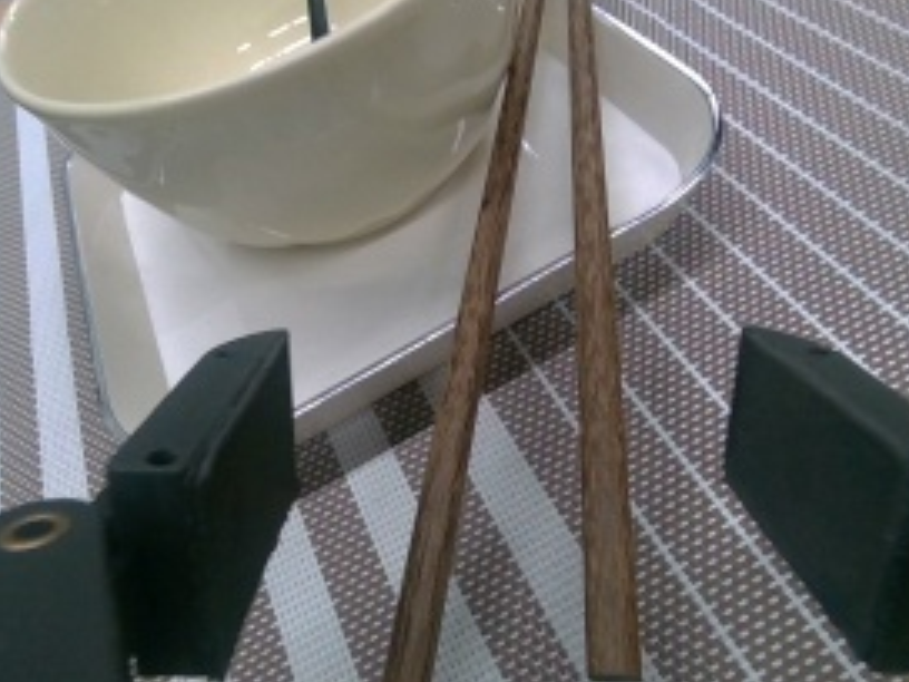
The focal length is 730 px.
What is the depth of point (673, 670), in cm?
11.5
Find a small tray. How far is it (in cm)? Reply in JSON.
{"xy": [185, 292], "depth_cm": 19.5}
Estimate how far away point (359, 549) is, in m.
0.142
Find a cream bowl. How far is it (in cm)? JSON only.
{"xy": [289, 138], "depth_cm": 13.6}
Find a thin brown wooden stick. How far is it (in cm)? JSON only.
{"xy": [492, 212], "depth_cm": 14.9}
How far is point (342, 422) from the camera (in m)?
0.160
